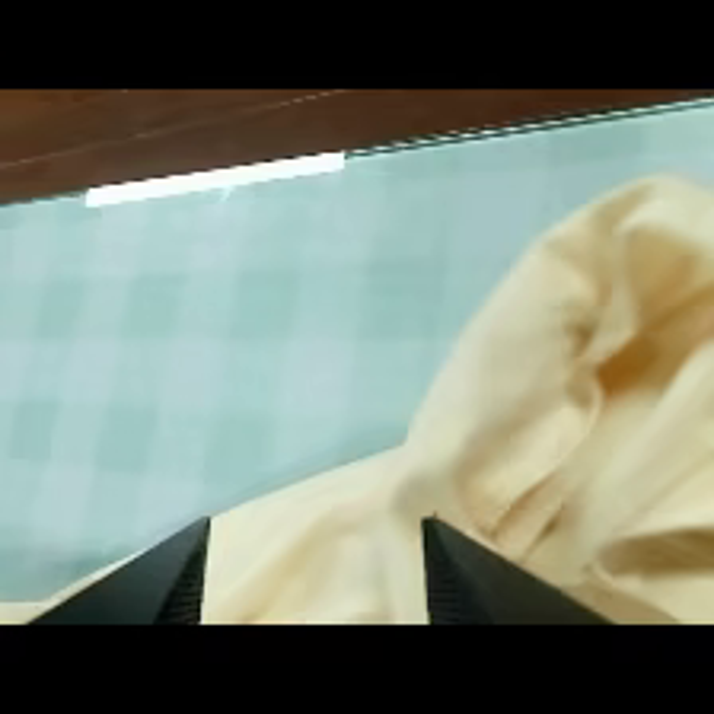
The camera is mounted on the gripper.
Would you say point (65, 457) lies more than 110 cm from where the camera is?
no
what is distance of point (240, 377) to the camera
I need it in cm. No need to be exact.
39
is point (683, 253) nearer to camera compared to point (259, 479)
yes
